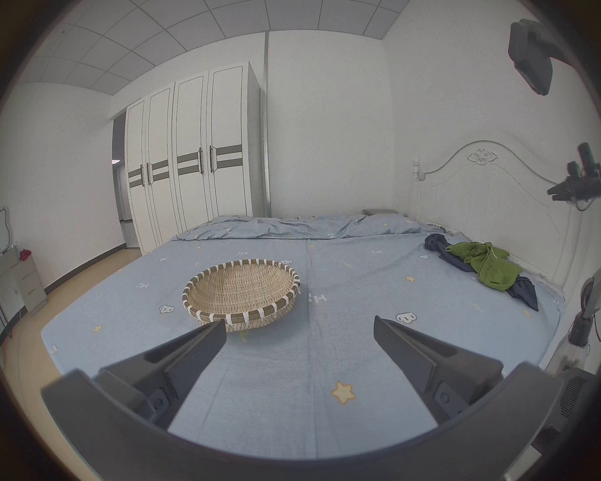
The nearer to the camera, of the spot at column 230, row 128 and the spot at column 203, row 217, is the spot at column 230, row 128.
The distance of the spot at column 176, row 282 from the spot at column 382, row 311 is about 65 cm.
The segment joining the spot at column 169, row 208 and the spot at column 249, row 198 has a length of 90 cm.
